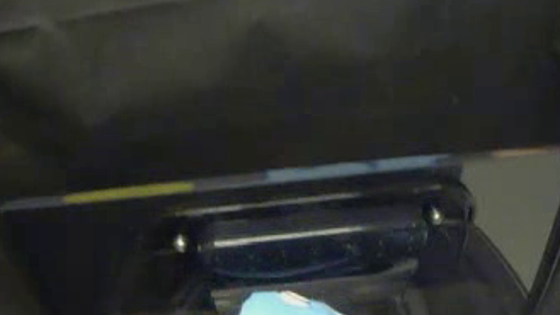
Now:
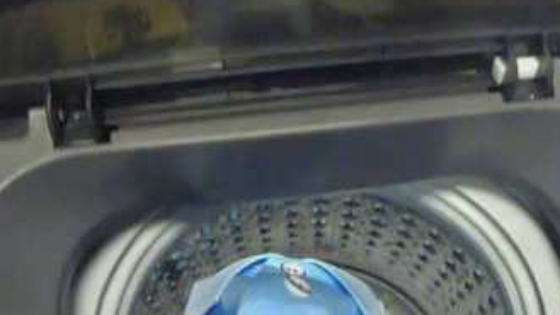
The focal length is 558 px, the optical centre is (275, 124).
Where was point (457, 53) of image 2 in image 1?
out of view
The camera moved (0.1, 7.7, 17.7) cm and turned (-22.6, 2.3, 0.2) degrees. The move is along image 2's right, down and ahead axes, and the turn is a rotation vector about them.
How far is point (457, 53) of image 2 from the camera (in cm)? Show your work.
Match in image 1: out of view, so can't triangulate
Estimated depth: about 23.9 cm
